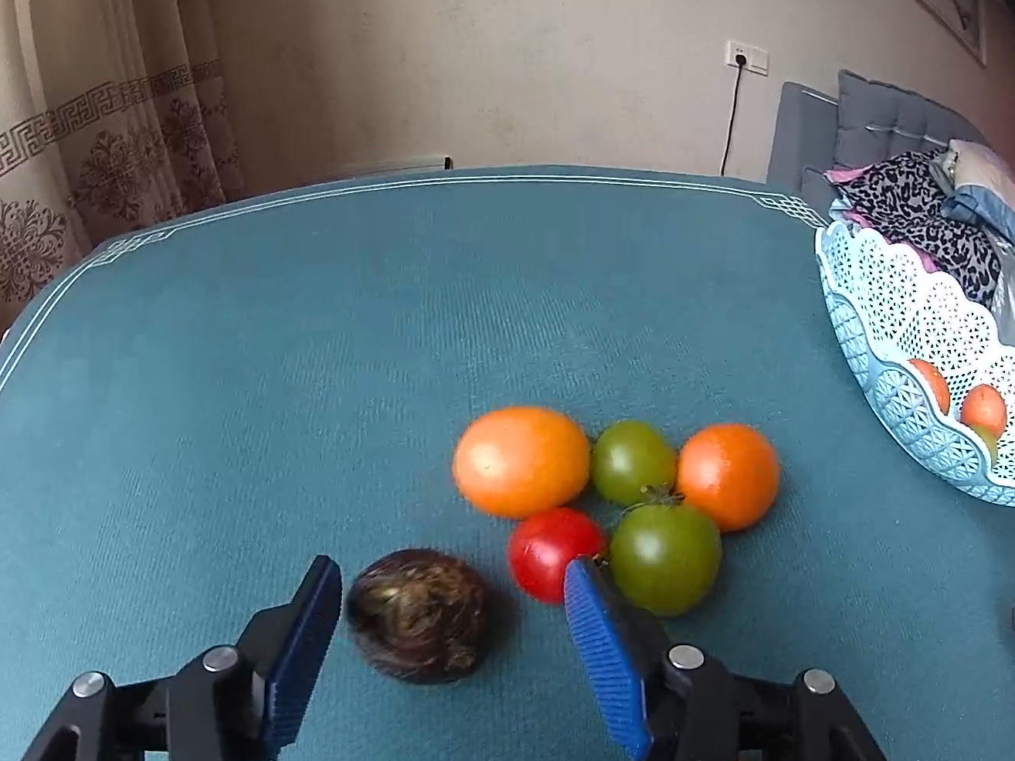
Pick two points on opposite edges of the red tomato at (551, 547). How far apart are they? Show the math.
Real span ~ 2.8 cm
Edge pixels: (521, 588), (579, 512)
Span in the image = sqrt((579 - 521)**2 + (588 - 512)**2) = 96 px
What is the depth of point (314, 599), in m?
0.097
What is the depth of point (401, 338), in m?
0.221
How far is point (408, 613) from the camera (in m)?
0.117
